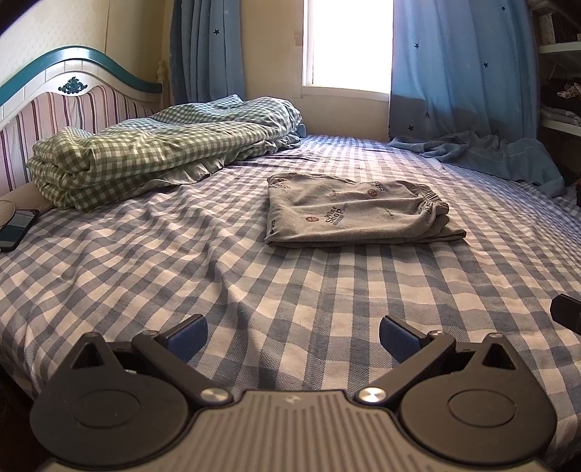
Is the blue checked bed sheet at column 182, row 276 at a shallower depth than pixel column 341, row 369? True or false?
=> false
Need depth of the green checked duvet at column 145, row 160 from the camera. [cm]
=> Its depth is about 46.1 cm.
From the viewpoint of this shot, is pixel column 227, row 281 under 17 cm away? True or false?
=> false
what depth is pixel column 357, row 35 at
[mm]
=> It's roughly 1116 mm from the lens.
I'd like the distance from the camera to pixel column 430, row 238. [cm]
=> 33.9 cm, roughly.
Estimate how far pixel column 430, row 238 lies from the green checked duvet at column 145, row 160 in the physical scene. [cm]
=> Just about 52.9 cm.
